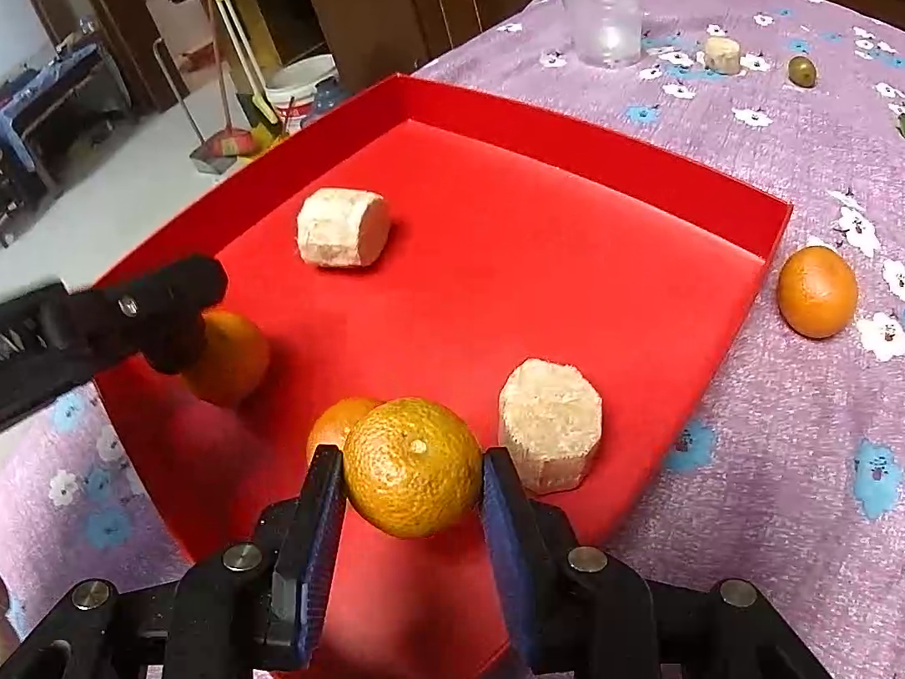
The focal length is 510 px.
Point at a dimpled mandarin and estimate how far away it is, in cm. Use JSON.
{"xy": [411, 466], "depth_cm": 10.6}
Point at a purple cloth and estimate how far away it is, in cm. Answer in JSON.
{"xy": [788, 502], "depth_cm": 12.1}
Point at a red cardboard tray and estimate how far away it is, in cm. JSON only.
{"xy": [580, 269], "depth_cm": 20.0}
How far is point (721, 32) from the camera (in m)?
0.34
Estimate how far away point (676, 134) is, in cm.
25.3
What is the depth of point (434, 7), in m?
1.26
